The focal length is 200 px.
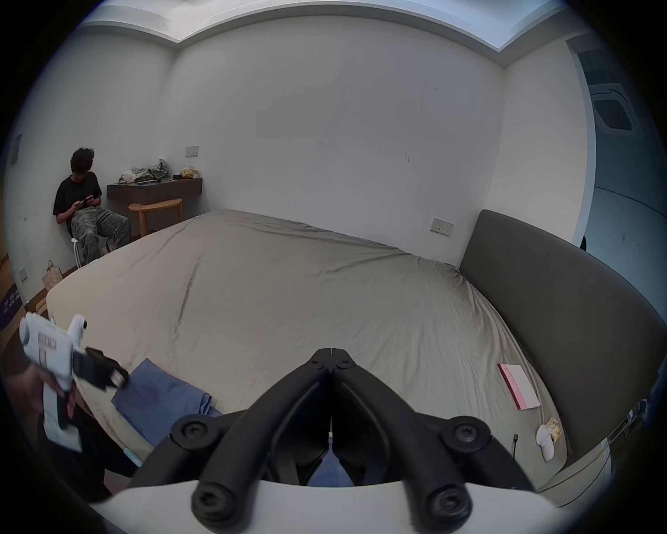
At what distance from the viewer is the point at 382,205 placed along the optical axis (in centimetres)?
129.1

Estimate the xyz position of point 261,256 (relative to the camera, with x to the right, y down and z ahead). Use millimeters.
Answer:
(-326, -48, 854)

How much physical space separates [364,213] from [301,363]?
44.39 inches

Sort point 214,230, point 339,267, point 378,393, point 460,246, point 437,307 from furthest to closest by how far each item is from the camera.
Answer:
point 460,246 → point 214,230 → point 339,267 → point 437,307 → point 378,393

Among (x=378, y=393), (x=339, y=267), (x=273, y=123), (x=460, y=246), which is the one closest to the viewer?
(x=378, y=393)

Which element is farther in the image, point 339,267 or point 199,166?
point 199,166

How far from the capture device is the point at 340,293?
72.7cm

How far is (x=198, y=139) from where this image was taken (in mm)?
1229

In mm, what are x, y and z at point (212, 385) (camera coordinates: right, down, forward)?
(-252, 244, 309)

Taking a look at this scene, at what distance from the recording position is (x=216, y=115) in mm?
1132

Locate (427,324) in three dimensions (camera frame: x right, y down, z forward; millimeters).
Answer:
(344, 210, 653)

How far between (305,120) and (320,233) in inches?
32.50

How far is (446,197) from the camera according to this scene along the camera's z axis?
1189 mm

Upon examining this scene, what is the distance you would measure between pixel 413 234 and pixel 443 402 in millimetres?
1166

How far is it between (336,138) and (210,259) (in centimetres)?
107.5

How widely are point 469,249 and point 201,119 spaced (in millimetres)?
2459

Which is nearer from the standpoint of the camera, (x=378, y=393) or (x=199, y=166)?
(x=378, y=393)

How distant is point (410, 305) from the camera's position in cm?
74.6

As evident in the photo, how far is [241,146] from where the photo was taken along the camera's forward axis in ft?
4.064

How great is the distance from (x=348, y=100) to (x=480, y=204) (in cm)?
119.4

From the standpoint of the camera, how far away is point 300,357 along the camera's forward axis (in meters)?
0.439

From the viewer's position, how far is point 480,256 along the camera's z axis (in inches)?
42.20
